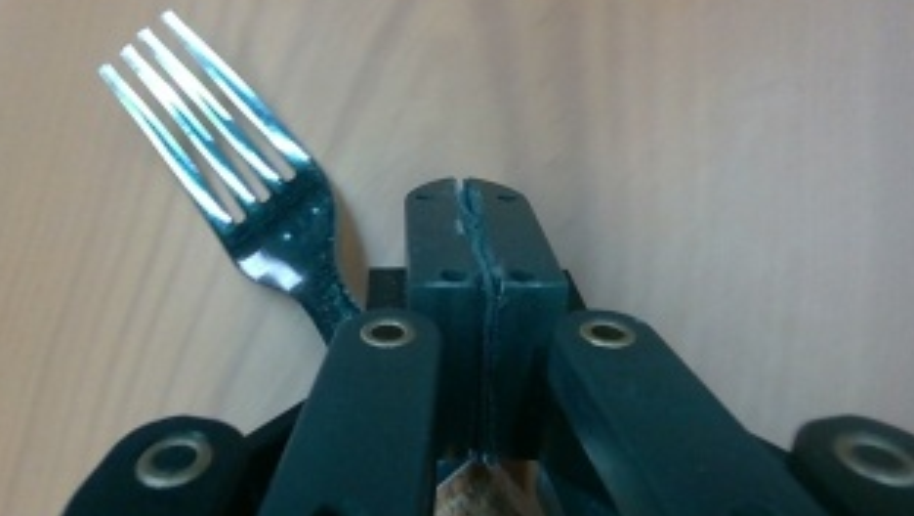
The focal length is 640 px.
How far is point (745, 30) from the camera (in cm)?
11.0
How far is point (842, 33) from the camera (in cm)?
10.5
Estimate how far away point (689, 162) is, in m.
0.11
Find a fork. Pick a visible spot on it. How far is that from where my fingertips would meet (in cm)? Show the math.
Where the fingertips would meet: pixel (447, 233), depth ≈ 10.8 cm
Fork: pixel (270, 212), depth ≈ 12.4 cm
Ahead = object depth - fingertip depth = 12.4 - 10.8 = 1.6 cm
Right of the fingertips ≈ -3.4 cm
Down from the fingertips ≈ -0.5 cm
Straight-line distance = sqrt(ahead^2 + right^2 + down^2) = sqrt(1.6^2 + (-3.4)^2 + (-0.5)^2) = 3.8 cm
